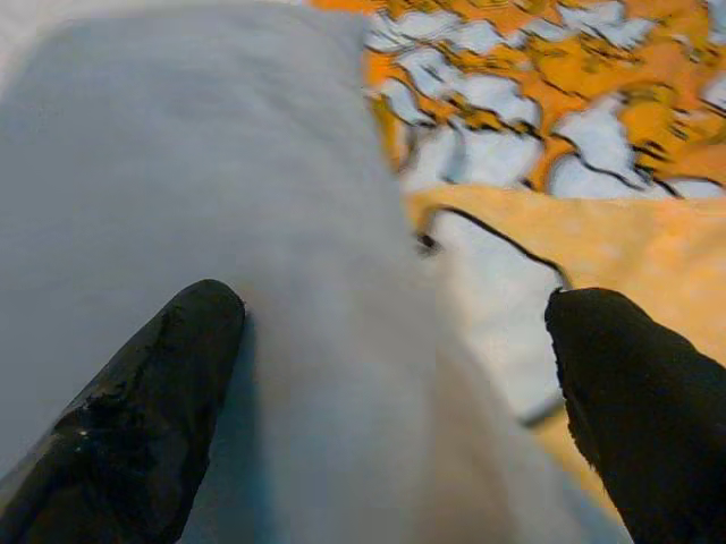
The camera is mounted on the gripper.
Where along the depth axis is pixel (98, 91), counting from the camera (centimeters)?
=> about 19.1 centimeters
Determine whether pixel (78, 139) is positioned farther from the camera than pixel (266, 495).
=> yes
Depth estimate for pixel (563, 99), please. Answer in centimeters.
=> about 50.0 centimeters
